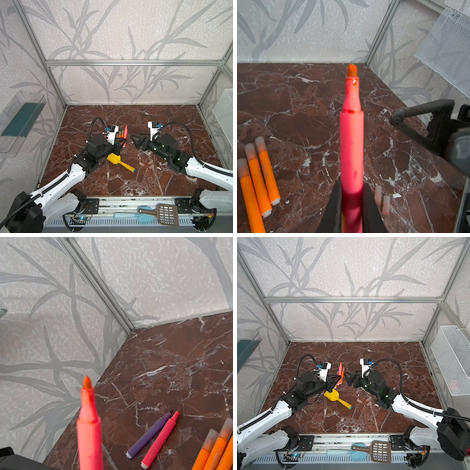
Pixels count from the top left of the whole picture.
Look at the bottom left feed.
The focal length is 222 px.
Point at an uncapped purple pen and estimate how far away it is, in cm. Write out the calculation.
Position in the image: (149, 436)
Opposite edges: (127, 457), (171, 413)
Apparent size = √((171 - 127)² + (457 - 413)²) = 62 px
Real size ≈ 11.7 cm
Depth = focal length · real size / apparent size = 222 · 11.7 / 62 = 41.9 cm
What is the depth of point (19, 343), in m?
0.64
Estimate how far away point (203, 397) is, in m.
0.43
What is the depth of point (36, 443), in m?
0.68
